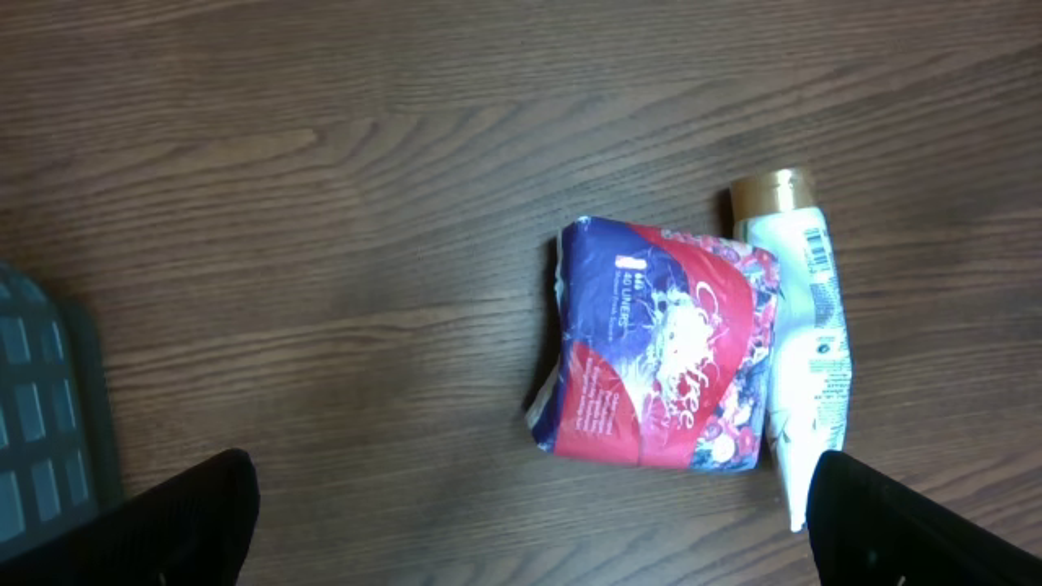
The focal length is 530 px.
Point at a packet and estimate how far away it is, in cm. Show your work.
Pixel: (653, 396)
Endpoints: (637, 465), (675, 234)
Size in pixels = sqrt((675 - 637)**2 + (465 - 234)**2) = 234 px
Actual size ~ 12.9 cm
Distance = focal length * actual size / size in pixels = 530 * 12.9 / 234 = 29.2 cm
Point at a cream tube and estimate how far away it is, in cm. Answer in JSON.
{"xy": [779, 218], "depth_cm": 31.1}
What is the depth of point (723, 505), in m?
0.340
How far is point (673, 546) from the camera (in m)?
0.336
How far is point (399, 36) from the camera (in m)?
0.344
